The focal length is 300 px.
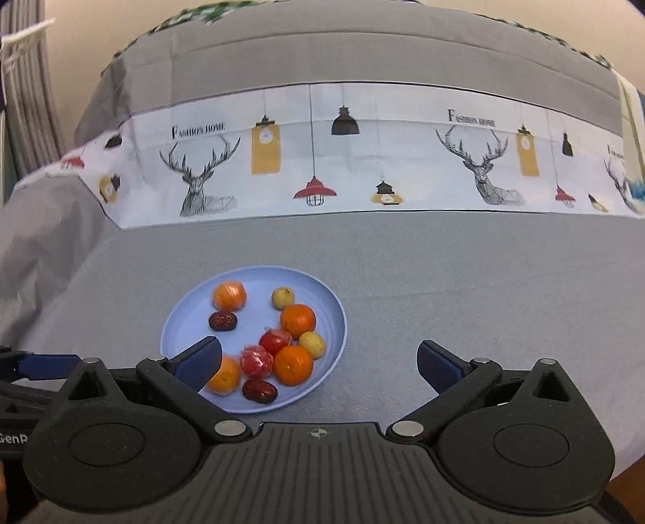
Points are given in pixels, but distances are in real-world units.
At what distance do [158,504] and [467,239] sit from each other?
499 mm

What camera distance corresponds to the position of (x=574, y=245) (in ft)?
1.387

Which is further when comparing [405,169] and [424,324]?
[405,169]

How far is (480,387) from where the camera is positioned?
7.0 cm

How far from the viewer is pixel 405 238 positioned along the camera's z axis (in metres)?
0.457

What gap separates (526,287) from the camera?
1.151 feet

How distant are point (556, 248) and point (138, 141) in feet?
2.955

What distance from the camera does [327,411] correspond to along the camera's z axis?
0.249 meters

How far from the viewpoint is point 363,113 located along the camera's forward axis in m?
0.564

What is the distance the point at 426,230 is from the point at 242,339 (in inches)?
13.05

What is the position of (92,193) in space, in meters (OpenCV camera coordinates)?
(-0.448, -0.152, 0.455)

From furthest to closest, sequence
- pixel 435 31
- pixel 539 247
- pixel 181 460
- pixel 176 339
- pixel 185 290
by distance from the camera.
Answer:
1. pixel 435 31
2. pixel 539 247
3. pixel 185 290
4. pixel 176 339
5. pixel 181 460

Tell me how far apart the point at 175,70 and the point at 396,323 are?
69.4 cm

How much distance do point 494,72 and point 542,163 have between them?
0.834ft

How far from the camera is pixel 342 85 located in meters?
0.549

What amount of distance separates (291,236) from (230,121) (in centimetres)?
32.2

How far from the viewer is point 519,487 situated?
0.110ft

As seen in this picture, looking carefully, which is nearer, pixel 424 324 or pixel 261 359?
pixel 261 359

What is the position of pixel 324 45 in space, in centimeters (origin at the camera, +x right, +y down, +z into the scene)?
(0.9, -48.6, 51.7)

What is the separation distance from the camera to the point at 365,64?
53.3cm

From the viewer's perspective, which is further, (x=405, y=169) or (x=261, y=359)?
(x=405, y=169)

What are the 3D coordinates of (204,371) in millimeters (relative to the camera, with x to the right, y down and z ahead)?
(-48, 41, 112)

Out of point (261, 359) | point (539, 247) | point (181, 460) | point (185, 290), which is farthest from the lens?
point (539, 247)
